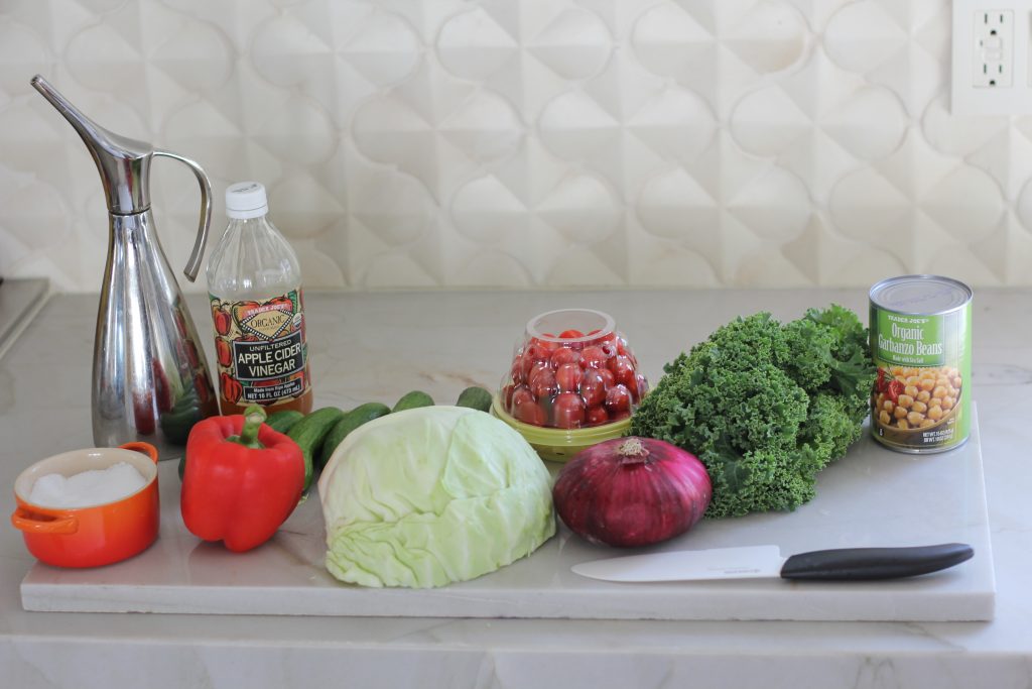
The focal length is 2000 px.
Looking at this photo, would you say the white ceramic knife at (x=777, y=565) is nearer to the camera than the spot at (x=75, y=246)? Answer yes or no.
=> Yes.
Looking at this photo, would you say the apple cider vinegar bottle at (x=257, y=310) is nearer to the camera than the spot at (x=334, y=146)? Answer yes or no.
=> Yes.
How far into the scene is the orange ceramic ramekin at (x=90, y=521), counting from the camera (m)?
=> 1.379 m, roughly.
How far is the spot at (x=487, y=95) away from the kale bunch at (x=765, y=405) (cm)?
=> roughly 51.5 cm
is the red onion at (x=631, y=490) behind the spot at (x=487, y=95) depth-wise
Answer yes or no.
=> No.
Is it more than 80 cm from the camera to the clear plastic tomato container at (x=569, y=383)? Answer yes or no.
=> Yes.
